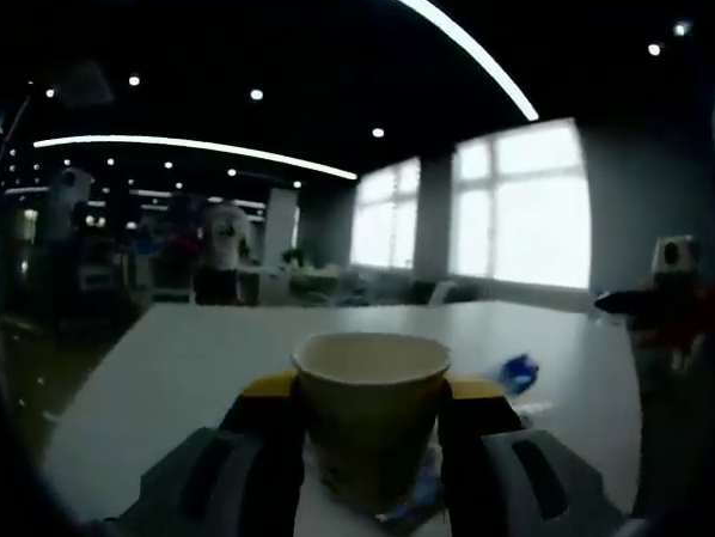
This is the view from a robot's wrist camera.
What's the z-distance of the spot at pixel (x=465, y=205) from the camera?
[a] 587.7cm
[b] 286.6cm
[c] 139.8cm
[b]
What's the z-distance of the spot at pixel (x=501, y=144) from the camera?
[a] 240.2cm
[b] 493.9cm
[a]
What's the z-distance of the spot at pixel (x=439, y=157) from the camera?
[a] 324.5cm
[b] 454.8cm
[a]
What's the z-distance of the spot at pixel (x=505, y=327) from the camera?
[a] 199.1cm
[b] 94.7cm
[b]
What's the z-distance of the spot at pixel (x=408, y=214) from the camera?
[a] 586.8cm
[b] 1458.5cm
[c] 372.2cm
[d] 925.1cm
[c]
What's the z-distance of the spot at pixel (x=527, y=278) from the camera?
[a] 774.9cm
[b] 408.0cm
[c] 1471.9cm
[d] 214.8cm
[d]
